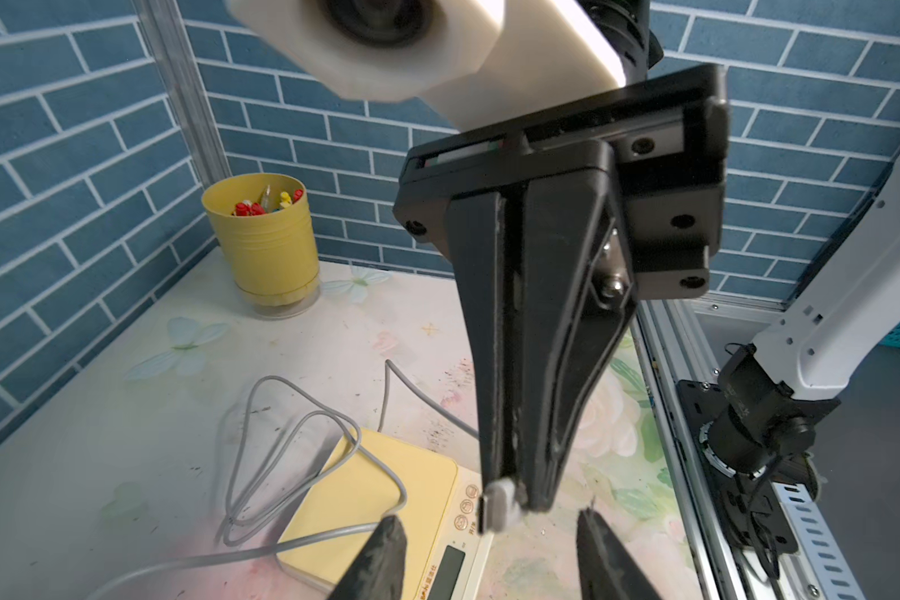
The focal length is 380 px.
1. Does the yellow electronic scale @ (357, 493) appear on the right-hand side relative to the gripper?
no
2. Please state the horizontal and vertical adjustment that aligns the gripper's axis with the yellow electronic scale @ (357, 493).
Aligning the claw with the yellow electronic scale @ (357, 493) in the gripper's own frame takes 12.2 cm left and 21.8 cm down.
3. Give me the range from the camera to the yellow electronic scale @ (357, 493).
In this image, the depth of the yellow electronic scale @ (357, 493) is roughly 35.1 cm.
